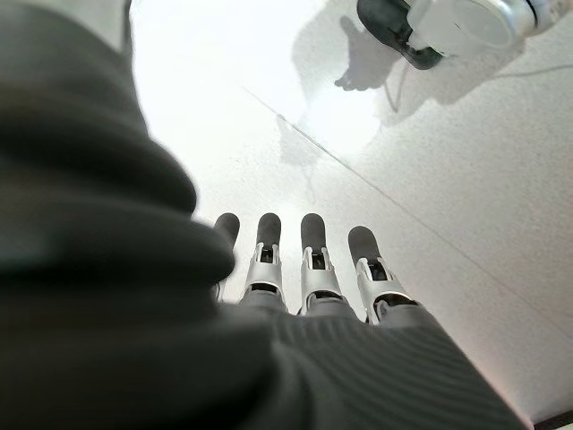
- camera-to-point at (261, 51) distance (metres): 0.575
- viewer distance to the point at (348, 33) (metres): 0.516
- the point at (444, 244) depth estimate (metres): 0.601
